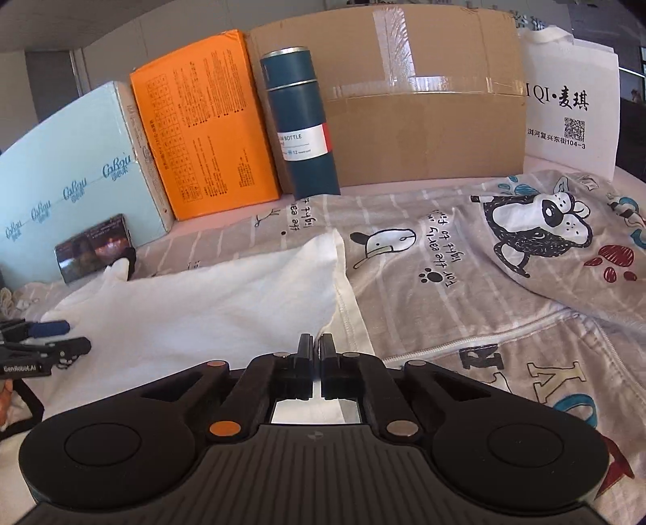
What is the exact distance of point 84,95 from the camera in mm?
296

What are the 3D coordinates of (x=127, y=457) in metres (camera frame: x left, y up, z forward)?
(0.036, -0.037, 0.042)

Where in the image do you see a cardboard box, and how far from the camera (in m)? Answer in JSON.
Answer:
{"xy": [424, 113], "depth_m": 0.375}

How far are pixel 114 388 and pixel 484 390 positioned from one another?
242 mm

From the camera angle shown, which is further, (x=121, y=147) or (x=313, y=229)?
(x=121, y=147)

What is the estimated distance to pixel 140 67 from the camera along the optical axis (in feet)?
1.119

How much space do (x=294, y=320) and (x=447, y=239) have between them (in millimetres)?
171

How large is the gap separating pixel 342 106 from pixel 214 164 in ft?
0.710

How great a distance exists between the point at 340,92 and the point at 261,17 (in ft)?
12.117

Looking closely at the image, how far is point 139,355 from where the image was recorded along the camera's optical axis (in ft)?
0.713

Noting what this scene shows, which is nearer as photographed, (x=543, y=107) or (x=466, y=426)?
(x=466, y=426)

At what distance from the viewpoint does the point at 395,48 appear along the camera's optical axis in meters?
0.324

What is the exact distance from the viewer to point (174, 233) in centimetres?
46.4

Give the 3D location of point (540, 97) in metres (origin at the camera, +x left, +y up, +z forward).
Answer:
(-0.410, 0.309, 0.360)

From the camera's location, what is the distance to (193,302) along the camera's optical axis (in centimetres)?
25.8

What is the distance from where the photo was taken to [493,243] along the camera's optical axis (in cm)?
25.7

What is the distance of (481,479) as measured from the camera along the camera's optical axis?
3.8 centimetres

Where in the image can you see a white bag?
[573,113]

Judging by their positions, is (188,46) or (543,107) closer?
(188,46)
